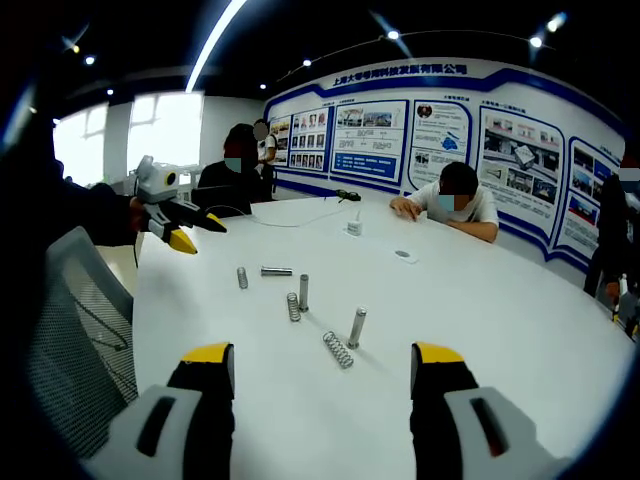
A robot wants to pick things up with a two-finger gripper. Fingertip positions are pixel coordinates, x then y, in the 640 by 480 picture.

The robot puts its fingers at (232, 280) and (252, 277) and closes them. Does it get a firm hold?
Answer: Yes

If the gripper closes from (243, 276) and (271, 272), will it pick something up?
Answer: No

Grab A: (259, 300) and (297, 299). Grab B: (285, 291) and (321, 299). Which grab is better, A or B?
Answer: B

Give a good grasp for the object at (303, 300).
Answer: [[285, 294], [320, 292]]

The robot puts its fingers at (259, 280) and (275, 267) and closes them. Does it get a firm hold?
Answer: Yes

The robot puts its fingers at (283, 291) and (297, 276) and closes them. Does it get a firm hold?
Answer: No

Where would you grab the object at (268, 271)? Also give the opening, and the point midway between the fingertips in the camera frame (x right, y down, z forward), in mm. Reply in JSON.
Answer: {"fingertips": [[258, 275], [295, 273]], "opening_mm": 70, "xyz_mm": [-85, 50, 377]}

